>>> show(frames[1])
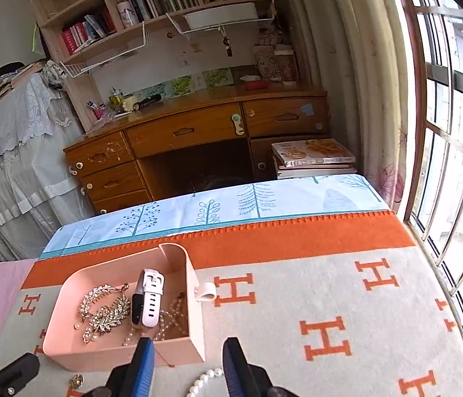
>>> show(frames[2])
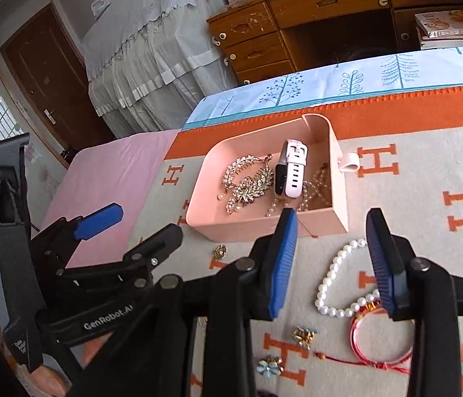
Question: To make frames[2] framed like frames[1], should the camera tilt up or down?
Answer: up

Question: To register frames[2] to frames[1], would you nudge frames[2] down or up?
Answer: down

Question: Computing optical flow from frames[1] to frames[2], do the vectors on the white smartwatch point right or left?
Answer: right

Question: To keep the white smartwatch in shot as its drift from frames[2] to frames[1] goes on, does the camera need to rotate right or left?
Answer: left

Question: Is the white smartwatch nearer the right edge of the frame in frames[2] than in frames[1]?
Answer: yes

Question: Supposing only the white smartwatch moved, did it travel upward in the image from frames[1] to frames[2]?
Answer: yes

